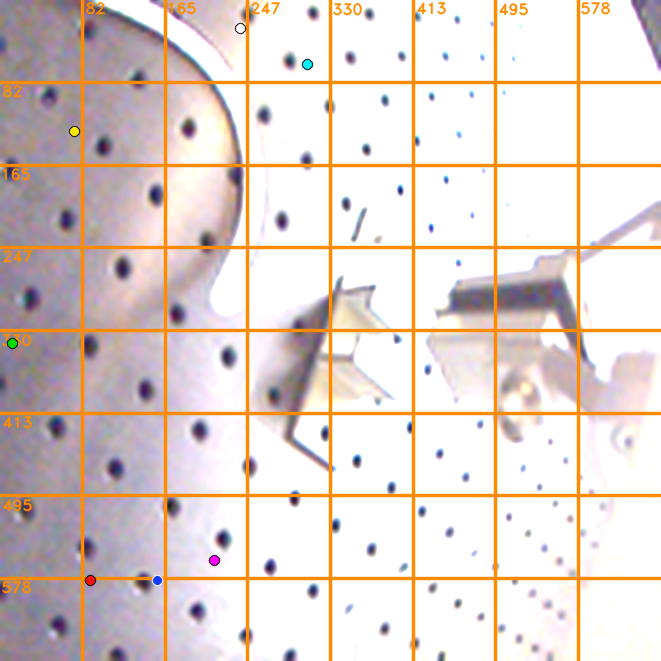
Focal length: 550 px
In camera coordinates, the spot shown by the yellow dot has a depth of 0.173 metres.
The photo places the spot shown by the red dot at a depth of 0.175 metres.
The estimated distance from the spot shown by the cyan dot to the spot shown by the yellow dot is 0.105 metres.
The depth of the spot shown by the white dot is 0.211 metres.
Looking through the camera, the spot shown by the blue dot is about 0.190 metres away.
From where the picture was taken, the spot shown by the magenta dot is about 0.204 metres away.
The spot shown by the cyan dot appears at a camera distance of 0.231 metres.
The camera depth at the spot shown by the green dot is 0.161 metres.
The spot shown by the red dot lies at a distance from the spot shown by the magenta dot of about 0.050 metres.
